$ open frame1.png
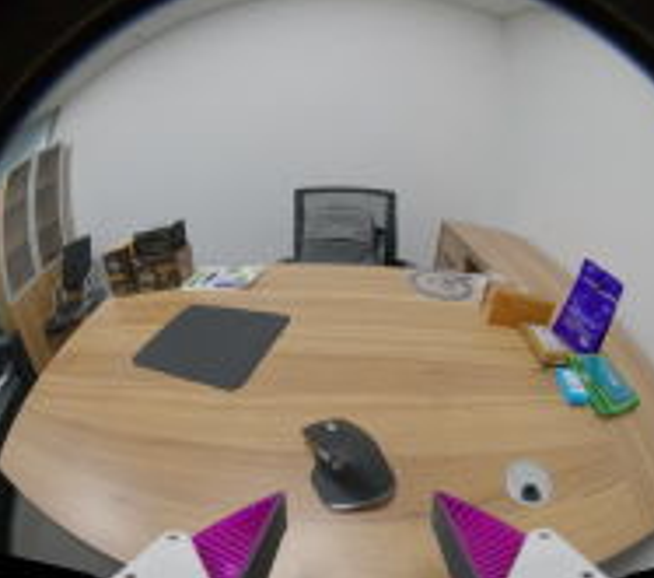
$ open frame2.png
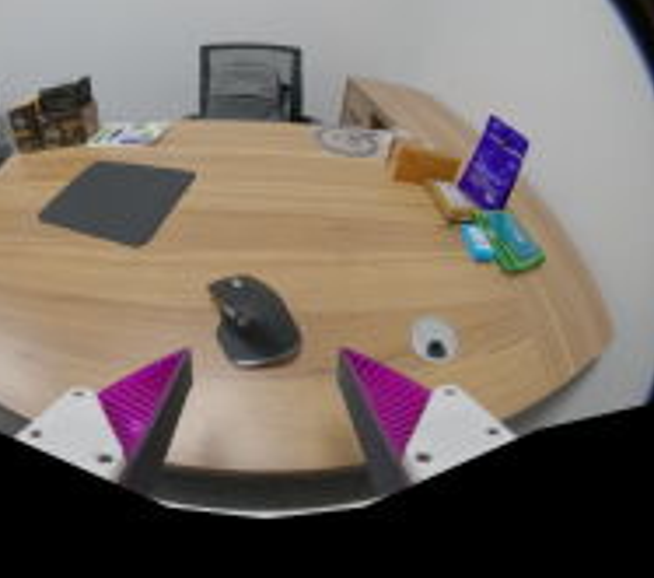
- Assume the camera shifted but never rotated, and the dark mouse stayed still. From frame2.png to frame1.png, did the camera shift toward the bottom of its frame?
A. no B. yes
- A.
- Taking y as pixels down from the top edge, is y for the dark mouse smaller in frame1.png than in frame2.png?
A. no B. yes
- A.
